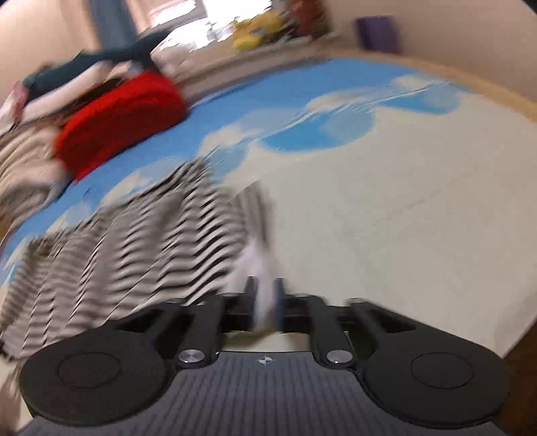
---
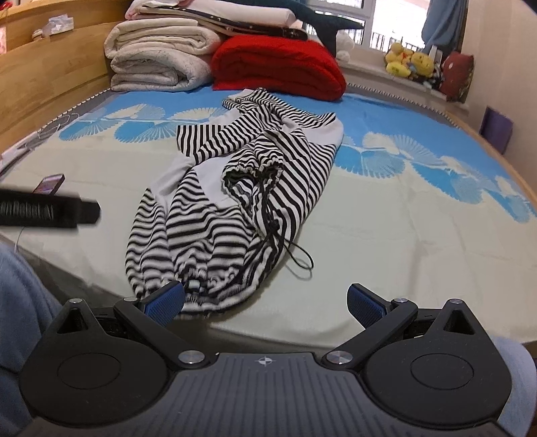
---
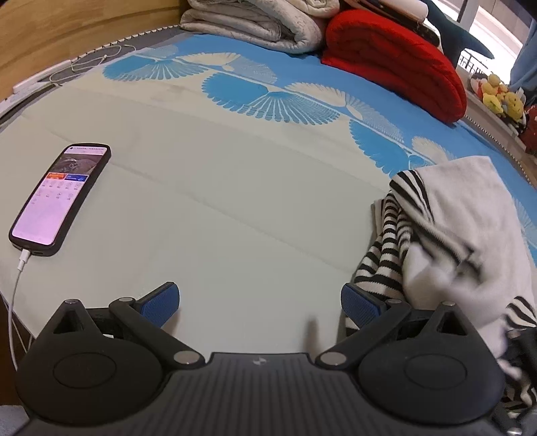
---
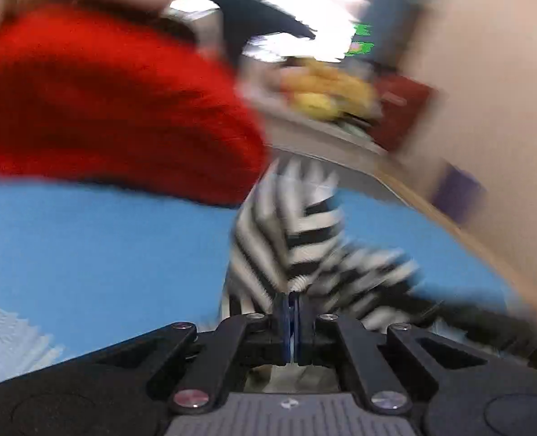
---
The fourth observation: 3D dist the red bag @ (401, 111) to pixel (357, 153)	11.6 inches.
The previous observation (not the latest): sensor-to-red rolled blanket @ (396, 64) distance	24.3 inches.
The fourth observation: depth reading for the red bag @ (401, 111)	54.6 inches.
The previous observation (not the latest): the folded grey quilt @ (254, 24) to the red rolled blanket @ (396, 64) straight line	19.9 inches.
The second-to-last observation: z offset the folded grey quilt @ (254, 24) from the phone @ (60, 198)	18.3 inches.
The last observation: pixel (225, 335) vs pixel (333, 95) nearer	Pixel (225, 335).
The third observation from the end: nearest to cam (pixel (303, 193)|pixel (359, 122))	Pixel (303, 193).
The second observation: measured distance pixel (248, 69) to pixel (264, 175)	28.6 inches.
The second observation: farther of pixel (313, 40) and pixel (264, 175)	Pixel (313, 40).
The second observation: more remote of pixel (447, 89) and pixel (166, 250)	Pixel (447, 89).
